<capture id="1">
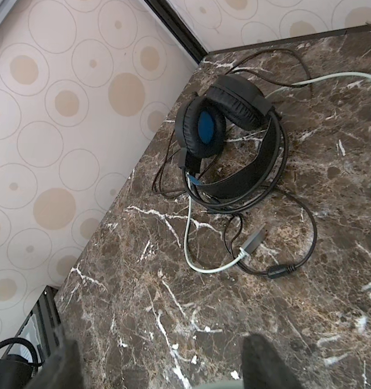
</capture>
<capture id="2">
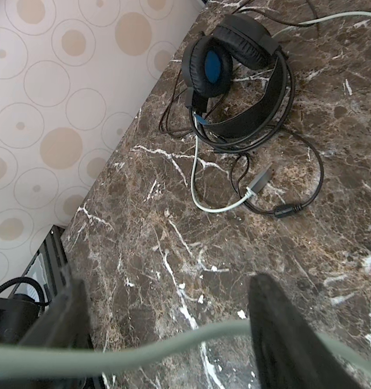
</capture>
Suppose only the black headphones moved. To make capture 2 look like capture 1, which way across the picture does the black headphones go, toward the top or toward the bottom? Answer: Toward the bottom
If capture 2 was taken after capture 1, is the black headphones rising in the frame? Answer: Yes
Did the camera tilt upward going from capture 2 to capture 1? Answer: Yes
